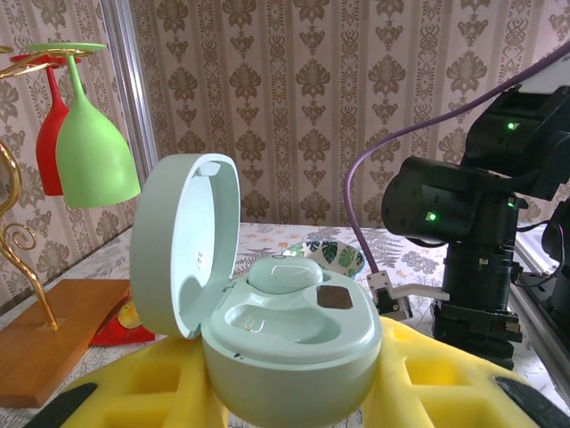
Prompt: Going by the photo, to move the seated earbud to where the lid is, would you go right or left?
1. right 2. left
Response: 2

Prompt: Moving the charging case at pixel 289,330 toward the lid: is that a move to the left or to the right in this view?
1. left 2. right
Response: 1

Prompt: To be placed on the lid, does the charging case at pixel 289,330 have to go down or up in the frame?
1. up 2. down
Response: 1

